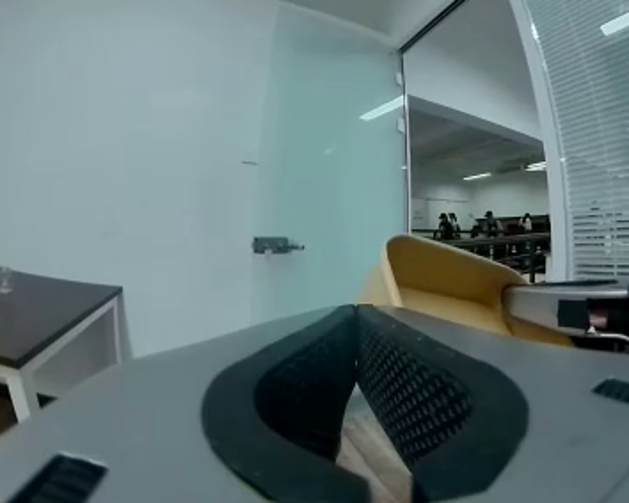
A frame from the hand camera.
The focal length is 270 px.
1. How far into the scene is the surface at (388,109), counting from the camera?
roughly 1592 mm
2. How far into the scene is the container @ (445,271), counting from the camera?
roughly 198 mm
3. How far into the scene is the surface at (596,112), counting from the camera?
roughly 555 mm
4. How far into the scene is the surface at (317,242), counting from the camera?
roughly 1524 mm
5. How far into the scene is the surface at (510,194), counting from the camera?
roughly 4458 mm
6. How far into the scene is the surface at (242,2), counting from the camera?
roughly 1265 mm
